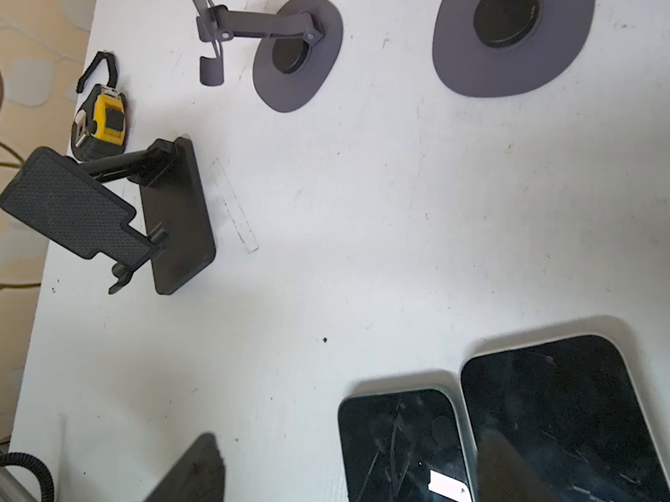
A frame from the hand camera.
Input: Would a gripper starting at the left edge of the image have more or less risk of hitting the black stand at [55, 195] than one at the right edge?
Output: More
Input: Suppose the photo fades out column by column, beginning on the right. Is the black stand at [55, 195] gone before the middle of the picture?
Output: No
